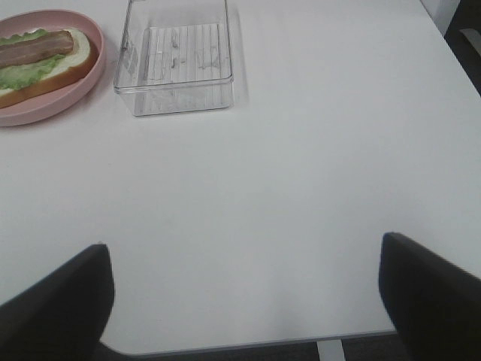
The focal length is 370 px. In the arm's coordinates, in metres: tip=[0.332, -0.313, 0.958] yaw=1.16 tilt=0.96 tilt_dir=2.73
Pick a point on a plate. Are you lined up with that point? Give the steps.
Plate: at (37, 108)
Spot straight below the gripper: below the image
Gap right in the image ≈ -0.223 m
Gap up in the image ≈ 0.256 m
Image right, in the arm's axes = (cos(yaw), sin(yaw)) = (cos(1.16), sin(1.16)) = (0.399, 0.917)
Image up, in the arm's axes = (-sin(yaw), cos(yaw)) = (-0.917, 0.399)
Move = gap right * image right + gap up * image up = -0.223 * (0.399, 0.917) + 0.256 * (-0.917, 0.399) = (-0.324, -0.102) m
Target = tip + move = (0.332, -0.313) + (-0.324, -0.102) = (0.008, -0.415) m
Length of the move = sqrt((-0.324)^2 + (-0.102)^2) = 0.340 m
Lined up (within 0.02 m)? 0.340 >= 0.02, so no
